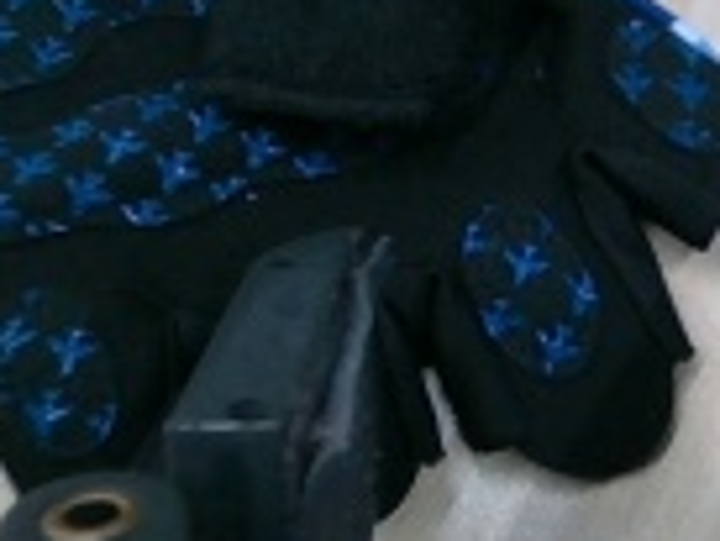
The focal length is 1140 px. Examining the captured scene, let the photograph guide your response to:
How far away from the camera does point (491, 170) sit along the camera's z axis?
12.4 cm

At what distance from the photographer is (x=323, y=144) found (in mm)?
129

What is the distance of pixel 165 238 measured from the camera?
0.412ft

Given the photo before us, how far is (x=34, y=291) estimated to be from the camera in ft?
0.398

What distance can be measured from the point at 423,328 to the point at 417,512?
0.062ft

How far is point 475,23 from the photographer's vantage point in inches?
5.12

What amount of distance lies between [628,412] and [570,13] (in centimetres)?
4.7

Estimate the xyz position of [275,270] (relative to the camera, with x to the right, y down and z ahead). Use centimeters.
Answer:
(-0.6, 0.0, 9.1)

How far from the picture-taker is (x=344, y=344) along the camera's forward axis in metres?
0.086

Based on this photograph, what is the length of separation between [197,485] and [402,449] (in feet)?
0.163

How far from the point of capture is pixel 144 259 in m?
0.125

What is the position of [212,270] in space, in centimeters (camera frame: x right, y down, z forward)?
(-1.5, 0.0, 12.3)

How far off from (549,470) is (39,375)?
52 mm

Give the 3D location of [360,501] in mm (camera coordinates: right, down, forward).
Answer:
(0, 18, 88)

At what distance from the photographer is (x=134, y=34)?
0.138 m

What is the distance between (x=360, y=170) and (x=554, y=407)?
1.34 inches

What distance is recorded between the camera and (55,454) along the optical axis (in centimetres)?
11.4

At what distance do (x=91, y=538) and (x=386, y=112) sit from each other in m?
0.069
